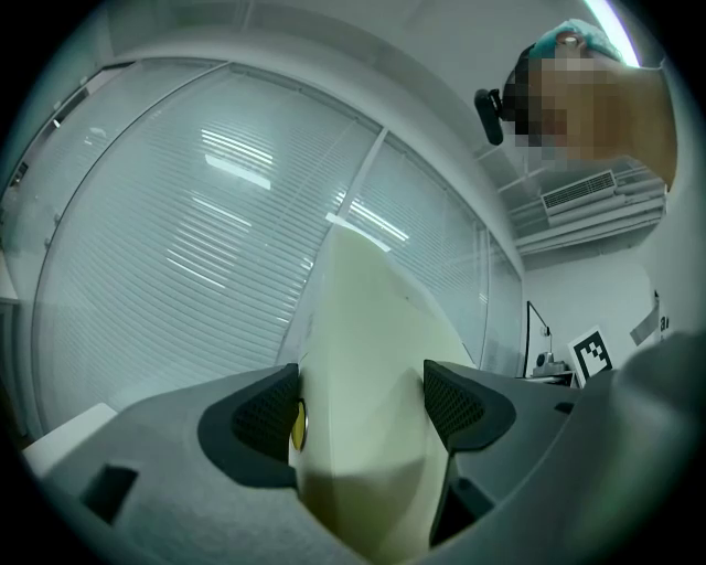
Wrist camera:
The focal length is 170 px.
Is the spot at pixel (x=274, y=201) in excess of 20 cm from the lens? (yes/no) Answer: Yes.
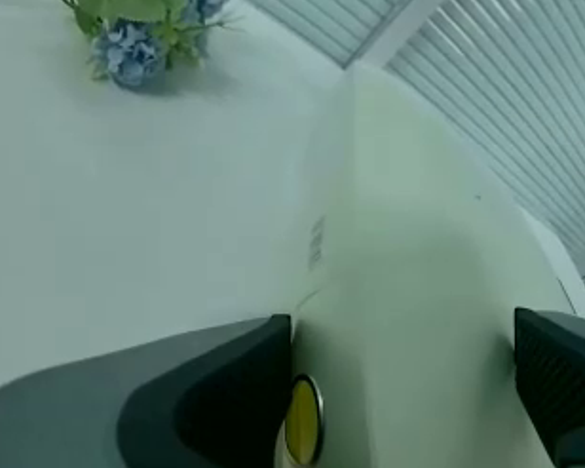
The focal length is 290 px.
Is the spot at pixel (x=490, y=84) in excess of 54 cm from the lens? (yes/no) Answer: No.
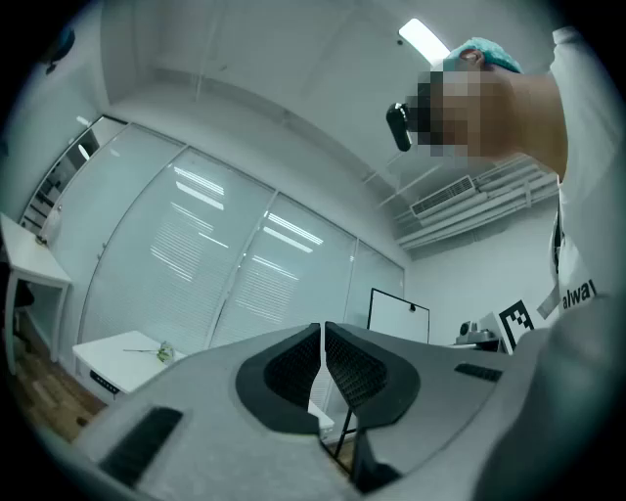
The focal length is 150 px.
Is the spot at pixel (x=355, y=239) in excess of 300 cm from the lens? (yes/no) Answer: No.
